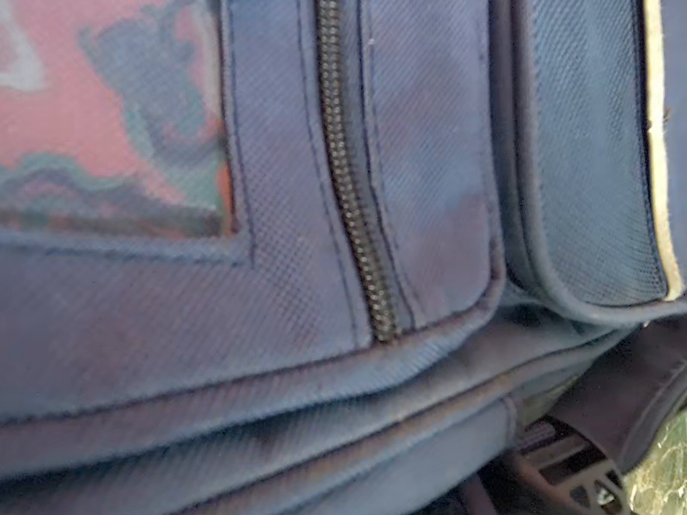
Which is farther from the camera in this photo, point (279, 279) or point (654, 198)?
point (654, 198)

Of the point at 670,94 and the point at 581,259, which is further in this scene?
the point at 670,94

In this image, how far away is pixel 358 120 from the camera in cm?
8.8

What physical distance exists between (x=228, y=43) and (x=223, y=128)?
0.45 inches

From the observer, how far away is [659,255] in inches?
6.38

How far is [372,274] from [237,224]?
0.081 feet

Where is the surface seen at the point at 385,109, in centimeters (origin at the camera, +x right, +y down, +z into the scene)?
(0.7, -2.4, 9.2)

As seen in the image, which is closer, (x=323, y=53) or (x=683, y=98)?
(x=323, y=53)

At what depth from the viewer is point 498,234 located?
11.1cm

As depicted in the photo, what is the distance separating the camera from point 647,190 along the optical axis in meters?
0.158

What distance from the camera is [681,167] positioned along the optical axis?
6.65 inches

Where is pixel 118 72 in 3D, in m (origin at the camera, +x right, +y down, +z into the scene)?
(-0.030, -0.023, 0.067)

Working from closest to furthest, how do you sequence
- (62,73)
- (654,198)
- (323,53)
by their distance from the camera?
(62,73) < (323,53) < (654,198)

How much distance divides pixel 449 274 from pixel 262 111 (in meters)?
0.045

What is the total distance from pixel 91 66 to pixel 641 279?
15.1 cm

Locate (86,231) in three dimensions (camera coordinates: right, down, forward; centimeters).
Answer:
(-3.3, -0.3, 6.4)

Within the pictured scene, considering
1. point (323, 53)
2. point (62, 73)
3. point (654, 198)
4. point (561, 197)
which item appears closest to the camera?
point (62, 73)

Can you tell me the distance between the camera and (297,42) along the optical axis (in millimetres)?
83

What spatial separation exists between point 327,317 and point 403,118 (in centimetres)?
3.6

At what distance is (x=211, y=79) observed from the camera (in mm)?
75

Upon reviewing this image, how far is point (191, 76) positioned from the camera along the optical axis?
7.3 cm

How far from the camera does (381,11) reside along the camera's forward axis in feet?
0.299
